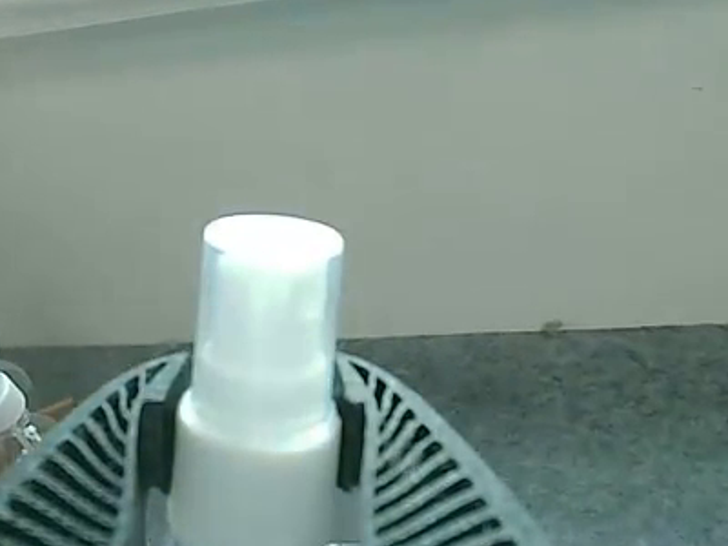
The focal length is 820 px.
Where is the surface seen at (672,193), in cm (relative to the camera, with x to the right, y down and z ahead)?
(17.2, -4.5, 47.4)

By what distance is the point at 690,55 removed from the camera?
430 mm

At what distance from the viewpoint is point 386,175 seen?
0.49 metres

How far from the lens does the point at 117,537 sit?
0.297 ft

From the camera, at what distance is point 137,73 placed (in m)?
0.48

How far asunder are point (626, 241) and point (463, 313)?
110 millimetres

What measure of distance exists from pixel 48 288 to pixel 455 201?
0.30m

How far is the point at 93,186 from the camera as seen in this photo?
20.93 inches

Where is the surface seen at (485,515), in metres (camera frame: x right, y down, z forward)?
(0.013, 0.027, 0.094)

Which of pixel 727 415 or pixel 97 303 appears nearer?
pixel 727 415

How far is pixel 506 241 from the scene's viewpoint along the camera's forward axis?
0.51 m

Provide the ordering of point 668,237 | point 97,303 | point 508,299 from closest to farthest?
point 668,237
point 508,299
point 97,303

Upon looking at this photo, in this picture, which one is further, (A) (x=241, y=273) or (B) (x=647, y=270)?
(B) (x=647, y=270)

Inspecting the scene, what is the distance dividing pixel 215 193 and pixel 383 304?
13.2cm

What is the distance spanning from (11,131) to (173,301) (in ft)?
0.52

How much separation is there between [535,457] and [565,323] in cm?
11.3

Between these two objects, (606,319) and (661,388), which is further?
(606,319)

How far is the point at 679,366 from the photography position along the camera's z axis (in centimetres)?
48.8

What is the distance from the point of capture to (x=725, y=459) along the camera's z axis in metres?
0.43

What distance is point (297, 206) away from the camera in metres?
0.52

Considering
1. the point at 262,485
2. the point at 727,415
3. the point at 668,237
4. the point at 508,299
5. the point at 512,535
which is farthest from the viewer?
the point at 508,299

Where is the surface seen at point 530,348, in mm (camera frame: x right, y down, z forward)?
(102, 46, 521)

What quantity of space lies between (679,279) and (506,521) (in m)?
0.44
